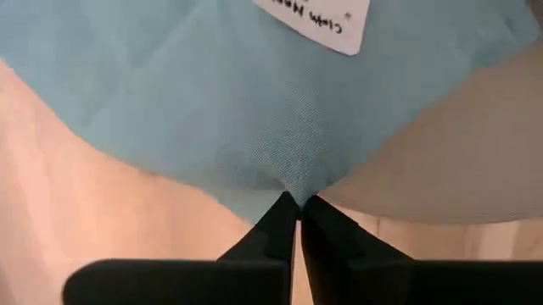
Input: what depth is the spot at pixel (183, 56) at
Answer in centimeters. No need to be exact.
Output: Maybe 14 centimeters.
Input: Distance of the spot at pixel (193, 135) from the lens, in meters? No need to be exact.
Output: Its depth is about 0.15 meters.
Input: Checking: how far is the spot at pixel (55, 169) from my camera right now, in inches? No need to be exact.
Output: About 7 inches from the camera.
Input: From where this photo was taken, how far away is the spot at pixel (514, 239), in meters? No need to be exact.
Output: Looks like 0.17 meters.
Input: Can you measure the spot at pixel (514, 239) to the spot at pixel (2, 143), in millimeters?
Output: That's roughly 327 millimeters.
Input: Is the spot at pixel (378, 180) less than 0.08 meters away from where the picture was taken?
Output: no
